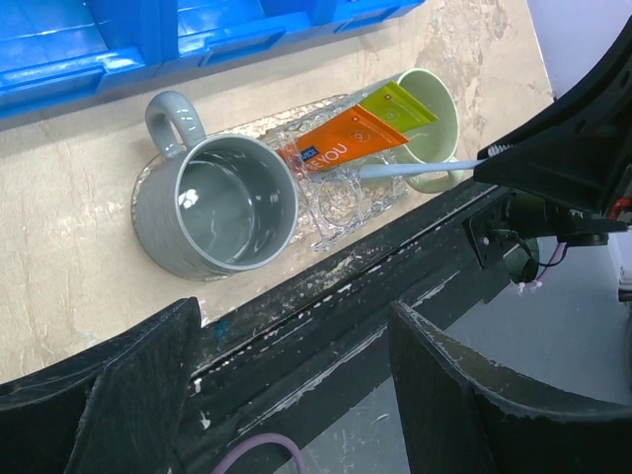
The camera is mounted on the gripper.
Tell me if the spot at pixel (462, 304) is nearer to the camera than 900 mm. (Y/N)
Y
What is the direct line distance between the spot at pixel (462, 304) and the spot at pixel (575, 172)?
Best guess: 292 mm.
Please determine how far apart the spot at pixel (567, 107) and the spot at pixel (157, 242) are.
276 mm
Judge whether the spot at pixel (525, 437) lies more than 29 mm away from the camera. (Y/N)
Y
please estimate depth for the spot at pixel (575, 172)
258 mm or so.
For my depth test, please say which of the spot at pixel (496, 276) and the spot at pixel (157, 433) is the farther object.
The spot at pixel (496, 276) sits farther back.
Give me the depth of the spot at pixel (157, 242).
I'd estimate 298 mm.
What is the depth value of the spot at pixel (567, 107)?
Close to 250 mm.
